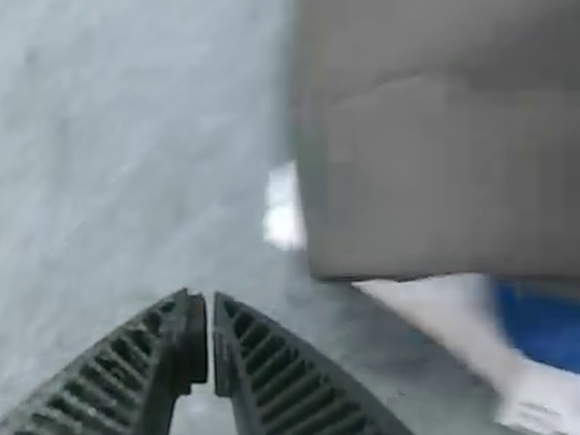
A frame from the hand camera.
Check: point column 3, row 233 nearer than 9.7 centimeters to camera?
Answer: Nope.
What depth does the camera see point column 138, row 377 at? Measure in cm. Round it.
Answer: Roughly 11 centimeters.
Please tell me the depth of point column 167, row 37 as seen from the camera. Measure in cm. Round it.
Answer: About 20 centimeters from the camera.
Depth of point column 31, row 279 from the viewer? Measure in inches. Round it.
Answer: Point column 31, row 279 sits about 7 inches away.
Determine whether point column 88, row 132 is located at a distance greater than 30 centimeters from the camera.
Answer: Nope.
